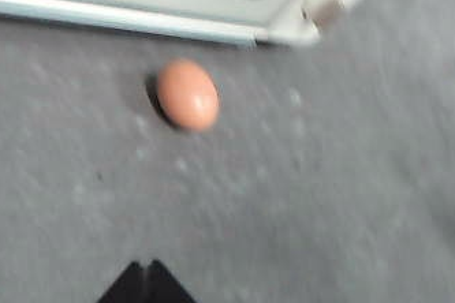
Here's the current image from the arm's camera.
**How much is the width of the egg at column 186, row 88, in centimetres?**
4.4 cm.

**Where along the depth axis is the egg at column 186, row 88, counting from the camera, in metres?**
0.466 m.

